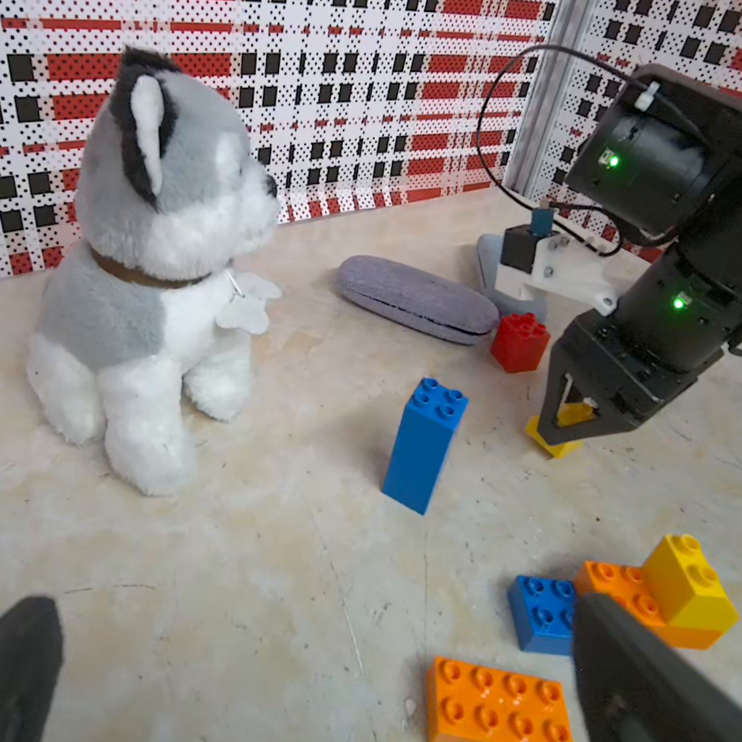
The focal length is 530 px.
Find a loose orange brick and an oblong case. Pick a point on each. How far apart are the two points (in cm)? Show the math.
Loose orange brick: at (501, 714), depth ≈ 25.2 cm
Oblong case: at (414, 299), depth ≈ 49.8 cm
Offset in the image plane ≈ 19.3 cm
Depth offset = 49.8 − 25.2 = 24.6 cm
Total distance = √(offset in the image plane² + depth offset²) = √(19.3² + 24.6²) = 31.3 cm
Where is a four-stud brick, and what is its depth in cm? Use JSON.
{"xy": [518, 343], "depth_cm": 46.9}
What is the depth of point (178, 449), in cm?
33.6
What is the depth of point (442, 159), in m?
0.812
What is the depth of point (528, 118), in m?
0.861
